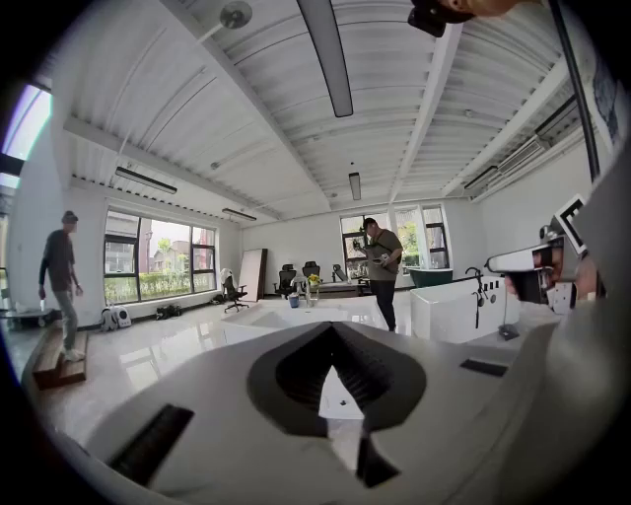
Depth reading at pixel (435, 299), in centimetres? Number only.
129
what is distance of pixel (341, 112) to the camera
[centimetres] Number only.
109
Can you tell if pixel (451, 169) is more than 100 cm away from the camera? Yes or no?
Yes.
